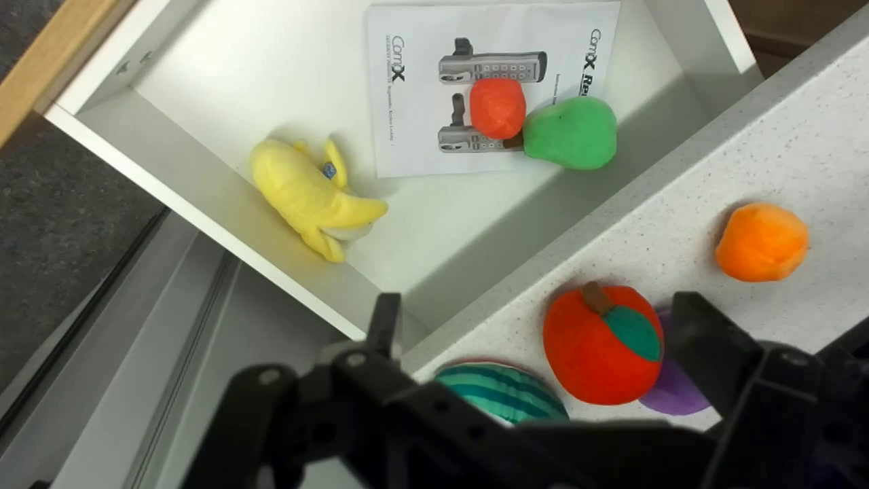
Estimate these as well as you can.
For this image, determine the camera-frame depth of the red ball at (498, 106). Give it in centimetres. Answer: 41.3 cm
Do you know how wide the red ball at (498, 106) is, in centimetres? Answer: 4.8 cm
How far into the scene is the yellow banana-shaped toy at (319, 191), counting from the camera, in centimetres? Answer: 42.7 cm
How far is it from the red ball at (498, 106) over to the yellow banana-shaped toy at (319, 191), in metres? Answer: 0.168 m
